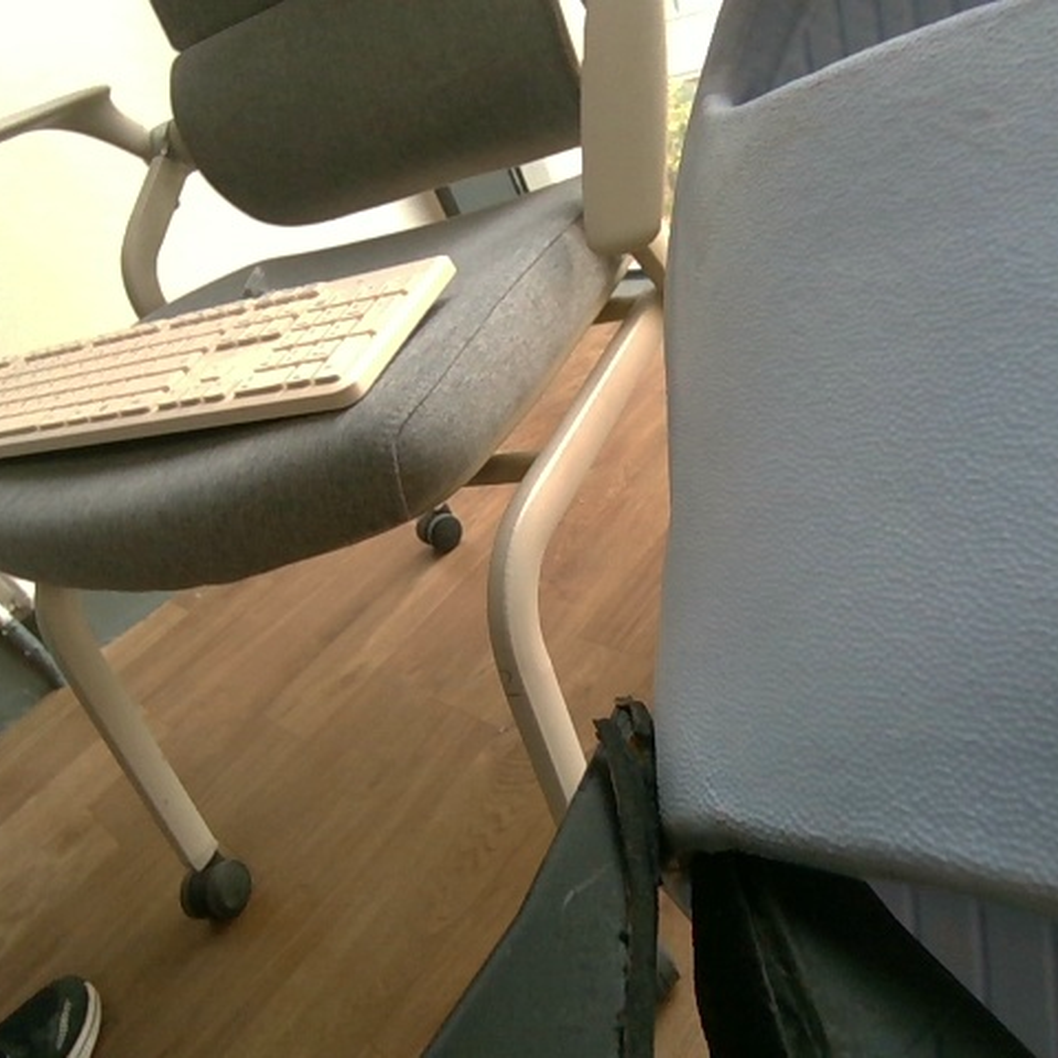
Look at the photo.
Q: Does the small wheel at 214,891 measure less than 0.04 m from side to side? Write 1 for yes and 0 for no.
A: 0
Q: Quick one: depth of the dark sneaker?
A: 0.745 m.
